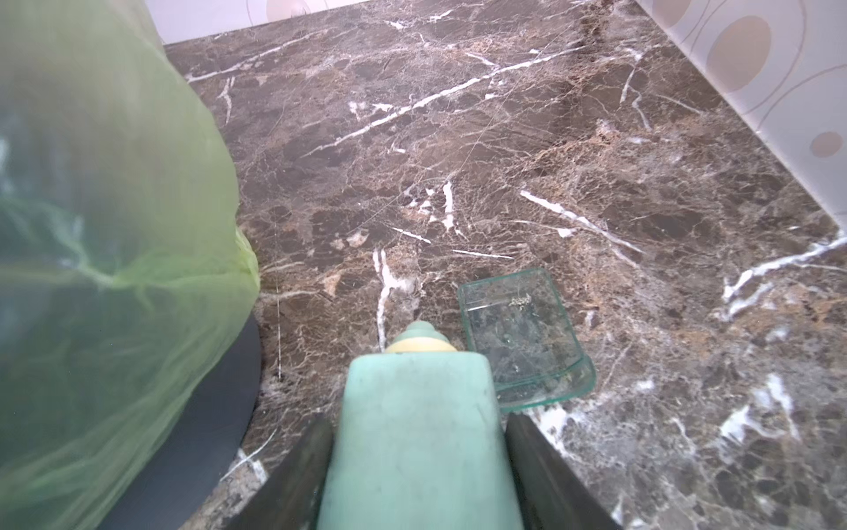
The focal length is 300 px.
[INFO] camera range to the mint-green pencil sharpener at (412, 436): 7 cm
